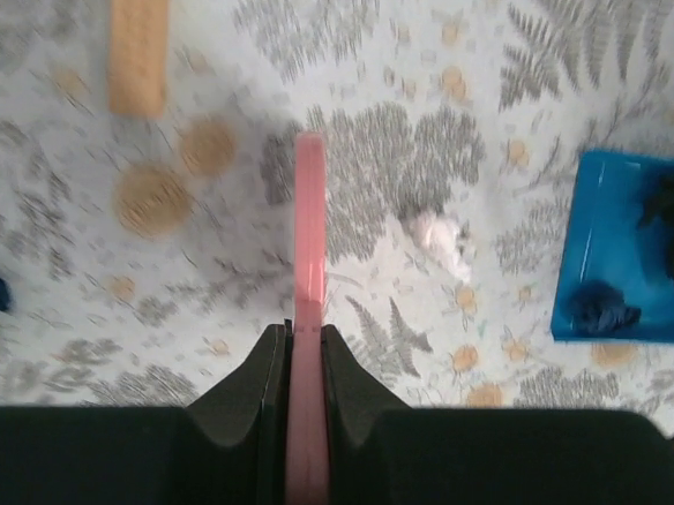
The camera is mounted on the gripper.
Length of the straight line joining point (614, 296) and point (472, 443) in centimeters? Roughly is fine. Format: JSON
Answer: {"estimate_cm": 35}
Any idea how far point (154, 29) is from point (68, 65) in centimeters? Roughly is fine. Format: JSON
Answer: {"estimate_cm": 5}
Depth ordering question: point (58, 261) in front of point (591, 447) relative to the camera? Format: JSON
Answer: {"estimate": false}
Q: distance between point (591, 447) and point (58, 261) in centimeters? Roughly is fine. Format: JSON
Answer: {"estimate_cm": 28}
